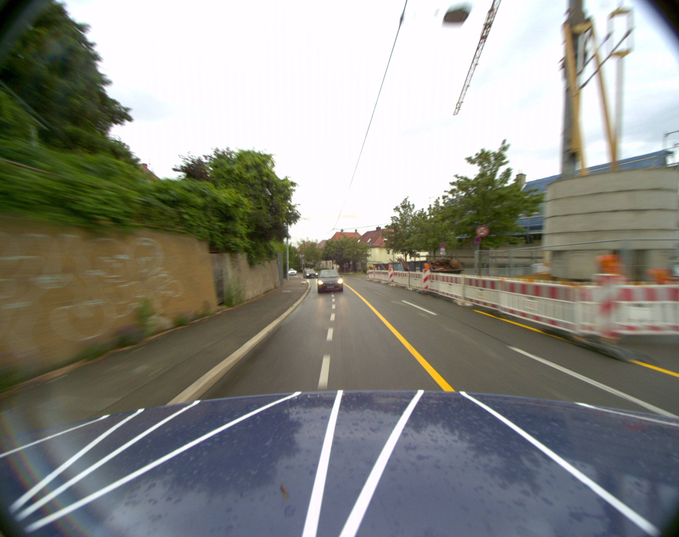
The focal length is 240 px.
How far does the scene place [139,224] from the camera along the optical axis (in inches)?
227

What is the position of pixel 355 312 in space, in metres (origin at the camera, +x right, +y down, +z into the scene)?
(0.52, 1.53, 8.82)

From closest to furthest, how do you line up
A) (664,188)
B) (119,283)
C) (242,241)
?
1. (119,283)
2. (664,188)
3. (242,241)

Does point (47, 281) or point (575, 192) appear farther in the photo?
point (575, 192)

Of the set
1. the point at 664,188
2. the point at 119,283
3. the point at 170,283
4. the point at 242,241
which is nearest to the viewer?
the point at 119,283

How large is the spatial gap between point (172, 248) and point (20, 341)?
11.3ft

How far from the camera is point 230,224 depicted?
8955 millimetres

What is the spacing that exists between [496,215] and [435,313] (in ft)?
28.4

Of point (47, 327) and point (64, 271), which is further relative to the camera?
point (64, 271)

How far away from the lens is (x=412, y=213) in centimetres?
2529

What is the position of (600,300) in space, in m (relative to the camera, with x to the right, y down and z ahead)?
(4.18, 0.47, 3.84)

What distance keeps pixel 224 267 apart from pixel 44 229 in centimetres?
560

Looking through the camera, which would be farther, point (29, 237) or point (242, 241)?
point (242, 241)

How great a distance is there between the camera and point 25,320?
323cm

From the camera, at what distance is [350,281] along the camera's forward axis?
25362mm

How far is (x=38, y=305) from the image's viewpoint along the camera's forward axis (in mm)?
3384

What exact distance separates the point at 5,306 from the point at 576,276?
12951mm

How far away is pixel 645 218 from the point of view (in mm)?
7079

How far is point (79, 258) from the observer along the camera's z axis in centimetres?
398

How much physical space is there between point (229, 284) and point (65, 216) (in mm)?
5096

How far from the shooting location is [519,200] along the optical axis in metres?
12.6

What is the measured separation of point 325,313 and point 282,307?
6.74 ft

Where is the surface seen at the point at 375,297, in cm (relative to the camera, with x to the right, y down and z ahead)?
(179, 139, 1237)
